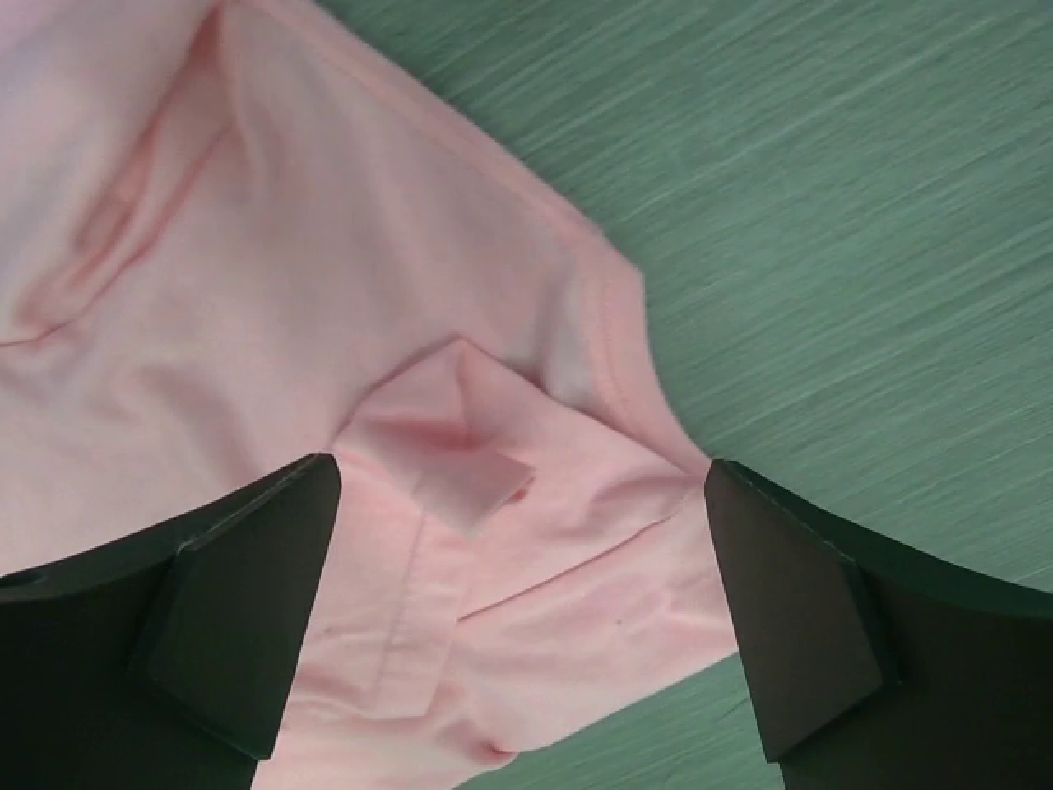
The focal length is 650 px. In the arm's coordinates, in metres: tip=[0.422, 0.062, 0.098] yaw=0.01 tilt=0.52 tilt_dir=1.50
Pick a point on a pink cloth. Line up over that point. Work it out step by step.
Pink cloth: at (272, 259)
Going straight down, the gripper lands at: (511, 366)
Error right in the picture ≈ -0.076 m
Error up in the picture ≈ 0.038 m
Picture right, in the arm's axes = (cos(yaw), sin(yaw)) = (cos(0.01), sin(0.01)) = (1.000, 0.010)
Picture up, in the arm's axes = (-sin(yaw), cos(yaw)) = (-0.010, 1.000)
Move = error right × picture right + error up × picture up = -0.076 × (1.000, 0.010) + 0.038 × (-0.010, 1.000) = (-0.076, 0.037) m
Target = tip + move = (0.422, 0.062) + (-0.076, 0.037) = (0.346, 0.099) m
Distance to move = √((-0.076)² + 0.037²) = 0.085 m
Lined up to begin with (within 0.02 m)? 0.085 ≥ 0.02, so no
